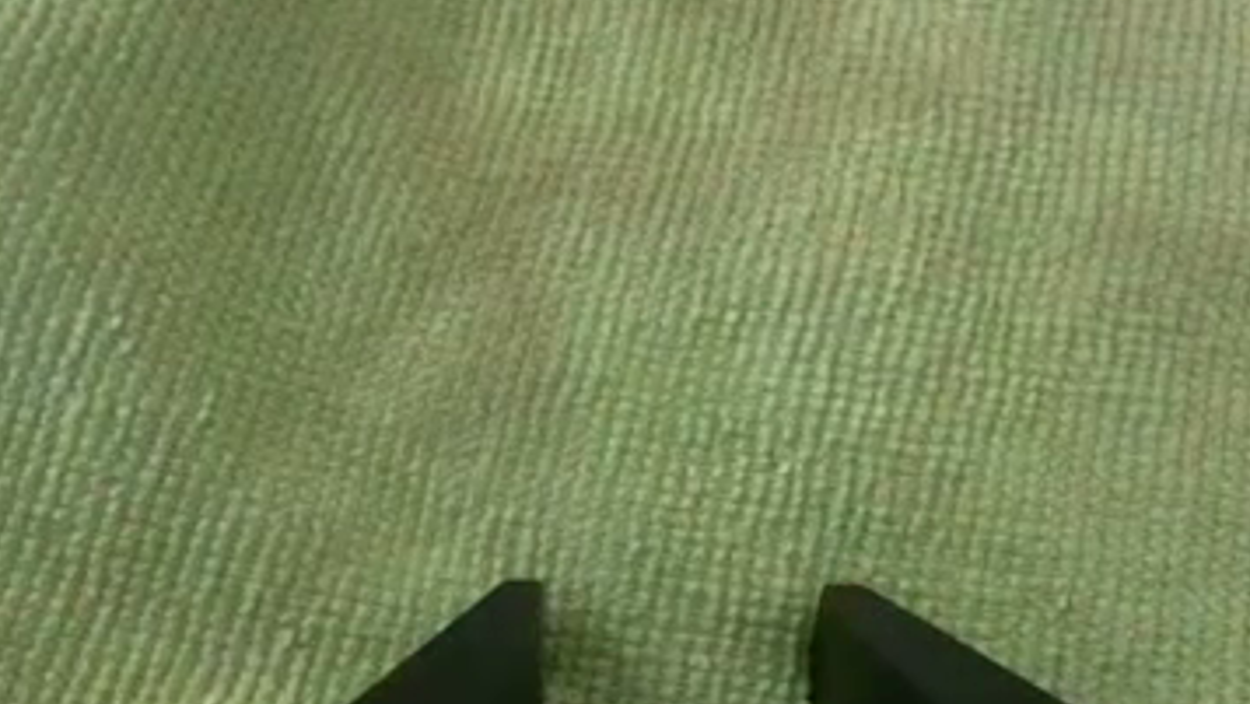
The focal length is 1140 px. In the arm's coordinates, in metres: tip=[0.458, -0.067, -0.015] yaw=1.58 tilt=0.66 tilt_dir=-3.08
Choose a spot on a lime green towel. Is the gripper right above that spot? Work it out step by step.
Lime green towel: pixel (681, 555)
Where the gripper would land: (705, 641)
Gap right in the image ≈ -0.002 m
Gap up in the image ≈ 0.008 m
Image right, in the arm's axes = (cos(yaw), sin(yaw)) = (cos(1.58), sin(1.58)) = (-0.009, 1.000)
Image up, in the arm's axes = (-sin(yaw), cos(yaw)) = (-1.000, -0.009)
Move = gap right * image right + gap up * image up = -0.002 * (-0.009, 1.000) + 0.008 * (-1.000, -0.009) = (-0.008, -0.002) m
Goal = tip + move = (0.458, -0.067) + (-0.008, -0.002) = (0.450, -0.069) m
Distance to move = sqrt((-0.008)^2 + (-0.002)^2) = 0.008 m
Lined up (within 0.02 m)? 0.008 < 0.02, so yes
